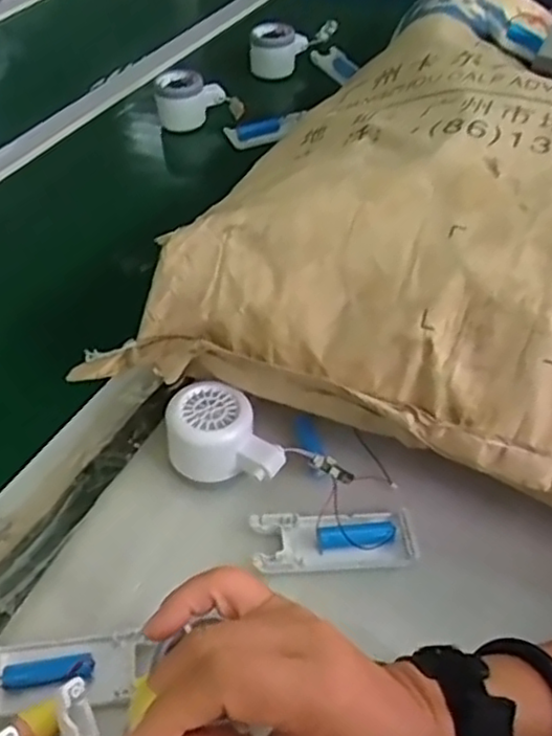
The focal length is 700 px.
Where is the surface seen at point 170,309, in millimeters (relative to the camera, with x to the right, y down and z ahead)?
(-66, -37, 439)

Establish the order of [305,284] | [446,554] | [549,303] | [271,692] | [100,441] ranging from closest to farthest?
[271,692] < [549,303] < [305,284] < [446,554] < [100,441]

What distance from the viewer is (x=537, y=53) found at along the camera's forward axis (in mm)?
563

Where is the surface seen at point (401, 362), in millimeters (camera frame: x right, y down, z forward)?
(70, -3, 392)

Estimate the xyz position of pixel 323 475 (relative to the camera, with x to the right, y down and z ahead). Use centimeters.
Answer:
(3.1, 7.2, 46.6)

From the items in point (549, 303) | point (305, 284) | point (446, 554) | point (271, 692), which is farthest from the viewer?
point (446, 554)

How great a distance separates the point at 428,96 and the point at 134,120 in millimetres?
500

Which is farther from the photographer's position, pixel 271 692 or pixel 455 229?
pixel 455 229

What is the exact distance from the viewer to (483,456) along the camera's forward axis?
398 mm

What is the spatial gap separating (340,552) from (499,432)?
0.413 ft

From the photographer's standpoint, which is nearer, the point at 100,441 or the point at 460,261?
the point at 460,261

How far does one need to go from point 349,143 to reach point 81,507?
300mm

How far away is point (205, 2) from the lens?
1645 mm

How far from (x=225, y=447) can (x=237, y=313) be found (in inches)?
3.74

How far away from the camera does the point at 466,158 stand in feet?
1.298

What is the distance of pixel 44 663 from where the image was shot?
0.388 meters

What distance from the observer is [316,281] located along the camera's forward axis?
0.399m

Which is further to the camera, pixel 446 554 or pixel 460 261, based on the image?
pixel 446 554

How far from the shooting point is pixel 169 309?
440mm

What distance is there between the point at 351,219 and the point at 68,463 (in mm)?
271

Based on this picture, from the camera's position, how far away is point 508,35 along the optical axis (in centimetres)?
57.5

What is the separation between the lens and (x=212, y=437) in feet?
1.501

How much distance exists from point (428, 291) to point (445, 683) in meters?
0.194
